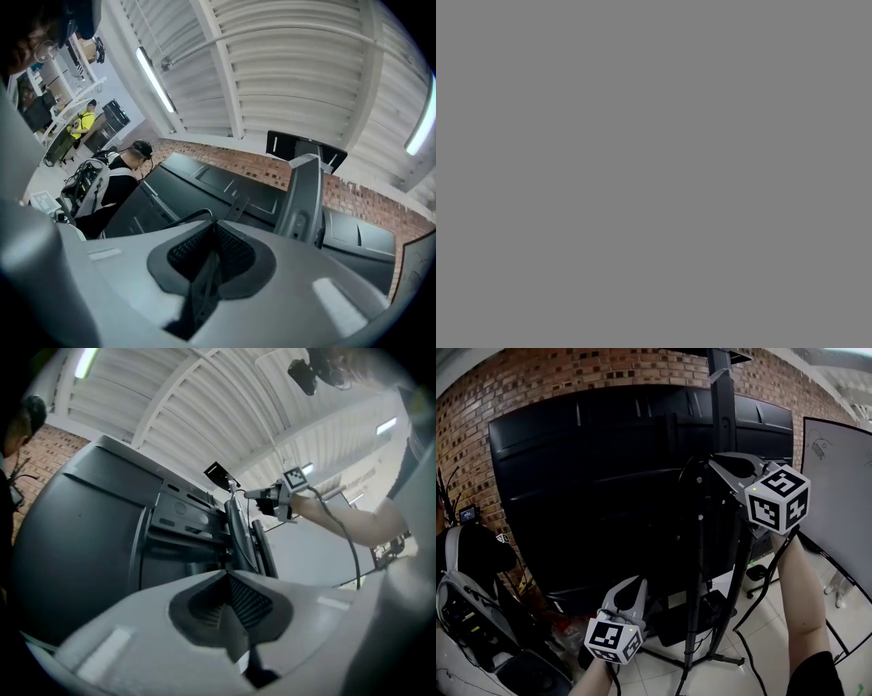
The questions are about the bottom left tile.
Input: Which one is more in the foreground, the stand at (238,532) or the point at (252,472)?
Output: stand at (238,532)
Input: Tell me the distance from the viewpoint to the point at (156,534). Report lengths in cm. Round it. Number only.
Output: 15
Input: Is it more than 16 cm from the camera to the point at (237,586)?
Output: no
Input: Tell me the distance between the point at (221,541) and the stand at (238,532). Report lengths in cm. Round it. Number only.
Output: 5
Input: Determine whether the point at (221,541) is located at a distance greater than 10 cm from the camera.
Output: yes
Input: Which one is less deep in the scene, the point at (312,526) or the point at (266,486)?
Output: point at (312,526)
